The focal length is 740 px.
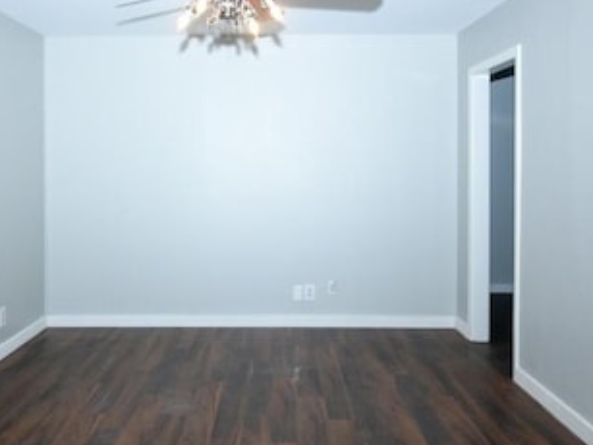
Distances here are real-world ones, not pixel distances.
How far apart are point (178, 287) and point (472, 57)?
292cm

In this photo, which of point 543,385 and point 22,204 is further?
point 22,204

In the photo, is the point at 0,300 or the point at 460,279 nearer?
the point at 0,300

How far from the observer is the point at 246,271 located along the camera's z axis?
20.4 feet

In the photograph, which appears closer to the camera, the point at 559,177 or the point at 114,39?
the point at 559,177

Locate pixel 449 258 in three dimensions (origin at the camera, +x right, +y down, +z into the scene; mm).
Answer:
(1261, 305, 6211)

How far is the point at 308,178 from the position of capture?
20.3 feet

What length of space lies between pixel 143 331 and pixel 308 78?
2.46 m

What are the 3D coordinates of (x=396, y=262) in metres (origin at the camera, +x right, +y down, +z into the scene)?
(0.83, 0.34, 6.20)

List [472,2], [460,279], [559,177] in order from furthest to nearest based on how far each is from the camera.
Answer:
1. [460,279]
2. [472,2]
3. [559,177]

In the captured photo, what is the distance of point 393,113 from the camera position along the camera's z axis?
20.3 ft

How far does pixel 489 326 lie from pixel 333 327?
4.12 ft

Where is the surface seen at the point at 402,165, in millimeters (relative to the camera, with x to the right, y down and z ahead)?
(864, -455, 6189)

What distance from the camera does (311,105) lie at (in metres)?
6.17

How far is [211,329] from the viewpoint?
6.05m

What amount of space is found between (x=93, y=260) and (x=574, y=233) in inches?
153

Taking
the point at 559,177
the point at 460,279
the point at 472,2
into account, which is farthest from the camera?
the point at 460,279

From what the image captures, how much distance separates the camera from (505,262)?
26.0ft

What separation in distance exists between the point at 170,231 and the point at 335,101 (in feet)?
5.61

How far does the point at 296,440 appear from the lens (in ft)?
11.6

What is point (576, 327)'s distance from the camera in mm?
3726

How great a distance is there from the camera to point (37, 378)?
4565 millimetres

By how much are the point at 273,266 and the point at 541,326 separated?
2.56m
